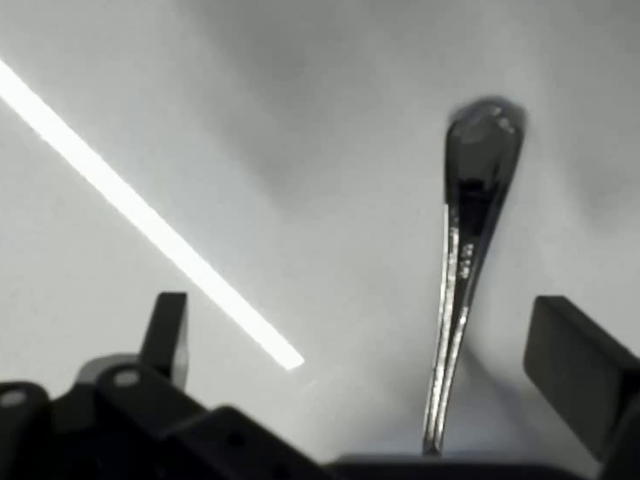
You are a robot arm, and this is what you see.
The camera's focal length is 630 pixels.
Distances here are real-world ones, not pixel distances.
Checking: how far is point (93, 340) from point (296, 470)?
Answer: 15.3 centimeters
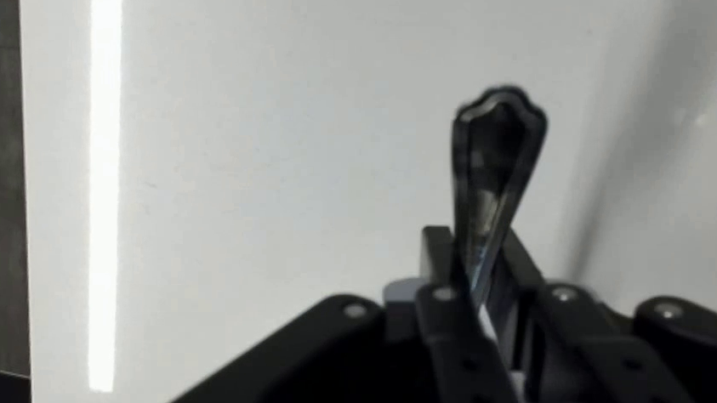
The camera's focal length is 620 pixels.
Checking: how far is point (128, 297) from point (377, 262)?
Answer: 11.6 centimeters
